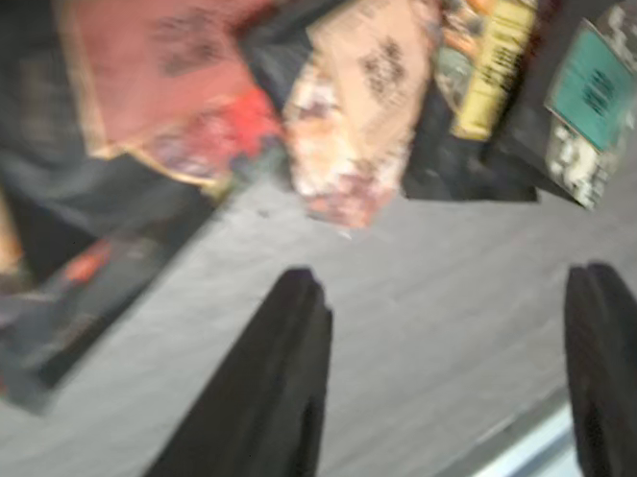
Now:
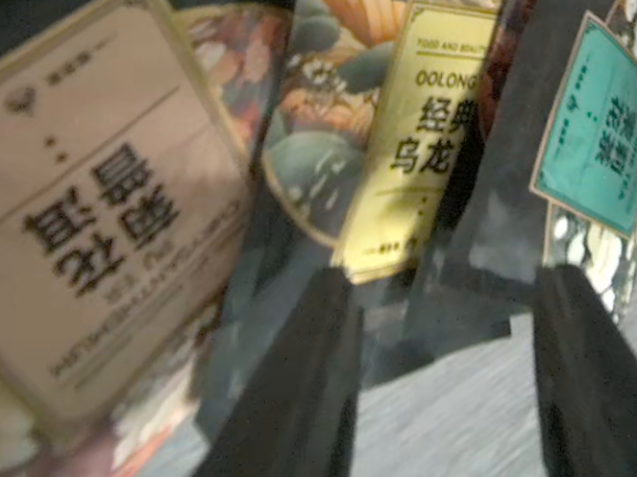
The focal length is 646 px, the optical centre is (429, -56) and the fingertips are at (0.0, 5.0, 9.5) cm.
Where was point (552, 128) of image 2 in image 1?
[559, 77]
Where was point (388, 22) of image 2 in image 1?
[484, 3]
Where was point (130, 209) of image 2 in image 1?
[391, 67]
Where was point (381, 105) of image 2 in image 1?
[479, 44]
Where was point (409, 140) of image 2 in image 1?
[489, 67]
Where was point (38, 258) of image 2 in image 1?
[361, 76]
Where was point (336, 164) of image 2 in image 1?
[462, 66]
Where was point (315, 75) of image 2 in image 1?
[455, 24]
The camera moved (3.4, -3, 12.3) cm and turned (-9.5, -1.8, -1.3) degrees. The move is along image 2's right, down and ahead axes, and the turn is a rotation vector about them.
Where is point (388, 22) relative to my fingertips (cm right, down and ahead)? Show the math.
Match in image 1: (484, 3)
Lens distortion: small
Without the rotation = (484, 3) rotated by (9.5, 1.8, 1.3) degrees = (504, -103)
Shift in y = -103 - 22 = -125 px
Pixels from centre = -103 - (-56) = -47 px
Depth = (focal length * move down - pixels from centre * move ahead) / shift = (646 * (-3) - (-47) * 12.3) / (-125) = (-1938 - (-578.1)) / (-125) = -1359.9 / (-125) = 10.9 cm
Right of the camera = (x - centre x) * depth / focal length = (388 - 429) * 10.9 / 646 = -0.7 cm
Down from the camera = (y - centre y) * depth / focal length = (22 - (-56)) * 10.9 / 646 = 1.3 cm
From the fingertips = (right, down, depth) - fingertips = (-0.7, 1.3, 10.9) - (0.0, 5.0, 9.5) = (-0.7, -3.7, 1.4) cm
Between the fingers? no
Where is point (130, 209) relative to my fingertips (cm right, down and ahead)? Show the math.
Match in image 1: (391, 67)
Lens distortion: small
Without the rotation = (391, 67) rotated by (9.5, 1.8, 1.3) degrees = (410, -42)
Shift in x = 410 - 130 = 280 px
Pixels from centre = 410 - 429 = -19 px
Depth = (focal length * move right - pixels from centre * move ahead) / shift = (646 * 3.4 - (-19) * 12.3) / 280 = (2196.4 - (-233.7)) / 280 = 2430.1 / 280 = 8.7 cm
Right of the camera ≈ -4.0 cm
Down from the camera ≈ 3.3 cm
From the fingertips = (right, down, depth) - fingertips = (-4.0, 3.3, 8.7) - (0.0, 5.0, 9.5) = (-4.0, -1.7, -0.8) cm
Between the fingers? no
